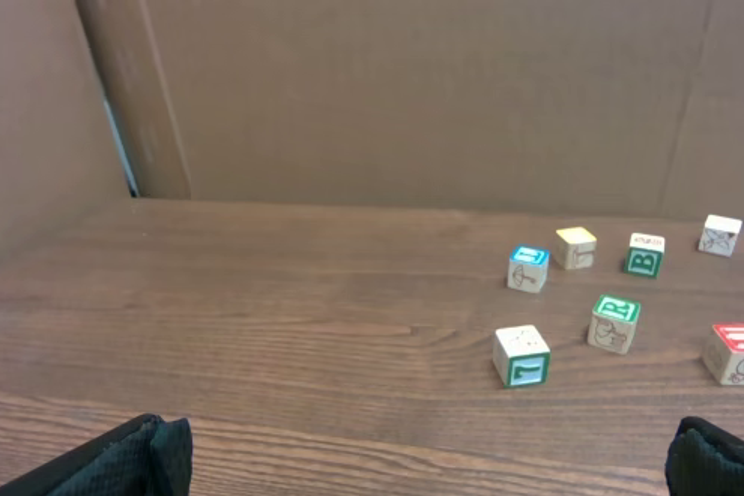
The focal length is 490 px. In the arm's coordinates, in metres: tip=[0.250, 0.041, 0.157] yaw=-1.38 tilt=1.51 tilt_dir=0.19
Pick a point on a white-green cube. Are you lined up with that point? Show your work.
White-green cube: at (522, 353)
Where the gripper would land if lowered straight down: below the image
Offset right in the image ~ 0.076 m
Offset up in the image ~ 0.195 m
Image right, in the arm's axes = (cos(yaw), sin(yaw)) = (cos(-1.38), sin(-1.38)) = (0.190, -0.982)
Image up, in the arm's axes = (-sin(yaw), cos(yaw)) = (0.982, 0.190)
Move = offset right * image right + offset up * image up = 0.076 * (0.190, -0.982) + 0.195 * (0.982, 0.190) = (0.206, -0.038) m
New position = tip + move = (0.250, 0.041) + (0.206, -0.038) = (0.456, 0.003) m
Distance to move = sqrt(0.206**2 + (-0.038)**2) = 0.209 m
Lined up (within 0.02 m)? 0.209 >= 0.02, so no
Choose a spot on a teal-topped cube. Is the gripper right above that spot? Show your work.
Teal-topped cube: at (645, 247)
Where the gripper would land if lowered straight down: below the image
Offset right in the image ~ 0.222 m
Offset up in the image ~ 0.345 m
Image right, in the arm's axes = (cos(yaw), sin(yaw)) = (cos(-1.38), sin(-1.38)) = (0.190, -0.982)
Image up, in the arm's axes = (-sin(yaw), cos(yaw)) = (0.982, 0.190)
Move = offset right * image right + offset up * image up = 0.222 * (0.190, -0.982) + 0.345 * (0.982, 0.190) = (0.381, -0.152) m
New position = tip + move = (0.250, 0.041) + (0.381, -0.152) = (0.631, -0.111) m
Distance to move = sqrt(0.381**2 + (-0.152)**2) = 0.410 m
Lined up (within 0.02 m)? 0.410 >= 0.02, so no
